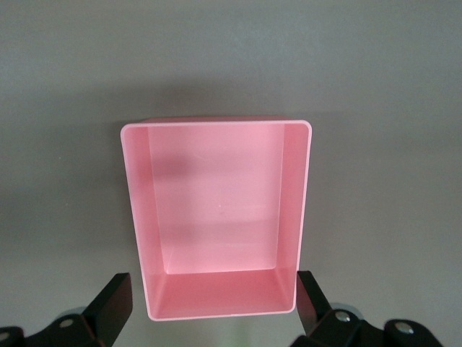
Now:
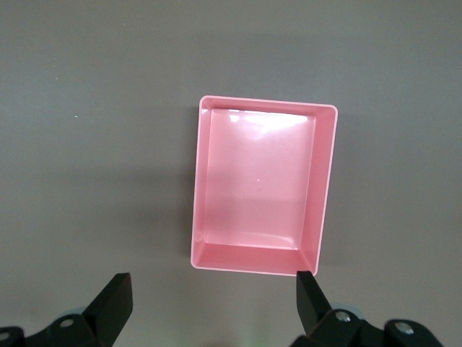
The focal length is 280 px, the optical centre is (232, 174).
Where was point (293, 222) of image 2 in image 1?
[264, 242]
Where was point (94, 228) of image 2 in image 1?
[32, 275]
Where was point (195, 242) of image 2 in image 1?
[152, 289]
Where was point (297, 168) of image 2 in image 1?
[264, 185]
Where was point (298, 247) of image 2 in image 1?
[273, 266]
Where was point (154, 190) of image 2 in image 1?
[95, 228]
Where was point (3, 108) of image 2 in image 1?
out of view
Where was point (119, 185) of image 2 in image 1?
[50, 227]
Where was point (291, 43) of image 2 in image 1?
[244, 25]
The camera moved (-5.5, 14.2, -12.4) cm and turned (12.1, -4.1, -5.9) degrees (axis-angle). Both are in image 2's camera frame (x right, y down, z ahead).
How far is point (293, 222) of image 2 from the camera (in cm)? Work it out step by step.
Match in image 1: (264, 242)
Lens distortion: small
Without the rotation = (264, 242) rotated by (-12.1, 4.1, 5.9) degrees = (277, 315)
Shift in y = 315 − 222 = 93 px
Pixels from centre = 315 − 174 = 141 px
Depth = (focal length × move down − pixels from centre × move ahead) / shift = (280 × 14.2 − 141 × (-12.4)) / 93 = (3976 − (-1748.4)) / 93 = 5724.4 / 93 = 61.6 cm
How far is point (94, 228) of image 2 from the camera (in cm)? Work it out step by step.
Match in image 1: (32, 275)
Lens distortion: small
Without the rotation = (32, 275) rotated by (-12.1, 4.1, 5.9) degrees = (31, 319)
Shift in y = 319 − 228 = 91 px
Pixels from centre = 319 − 174 = 145 px
Depth = (focal length × move down − pixels from centre × move ahead) / shift = (280 × 14.2 − 145 × (-12.4)) / 91 = (3976 − (-1798)) / 91 = 5774 / 91 = 63.5 cm
